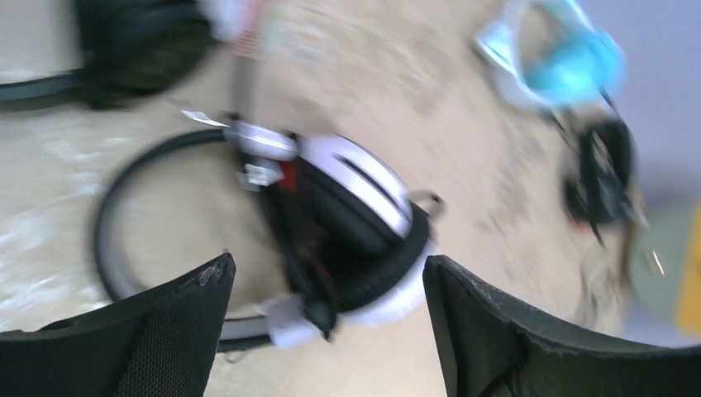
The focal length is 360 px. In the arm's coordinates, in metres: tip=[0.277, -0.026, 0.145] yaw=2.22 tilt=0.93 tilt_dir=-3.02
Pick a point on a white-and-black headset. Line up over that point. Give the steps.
White-and-black headset: pixel (327, 189)
Going straight down, the gripper lands at: (237, 224)
Offset right in the image ≈ 0.025 m
Offset up in the image ≈ 0.028 m
Image right, in the arm's axes = (cos(yaw), sin(yaw)) = (cos(2.22), sin(2.22)) = (-0.605, 0.797)
Image up, in the arm's axes = (-sin(yaw), cos(yaw)) = (-0.797, -0.605)
Move = offset right · image right + offset up · image up = 0.025 · (-0.605, 0.797) + 0.028 · (-0.797, -0.605) = (-0.037, 0.003) m
New position = tip + move = (0.277, -0.026) + (-0.037, 0.003) = (0.240, -0.023) m
Distance to move = √((-0.037)² + 0.003²) = 0.037 m
Lined up before moving (within 0.02 m)? 0.037 ≥ 0.02, so no
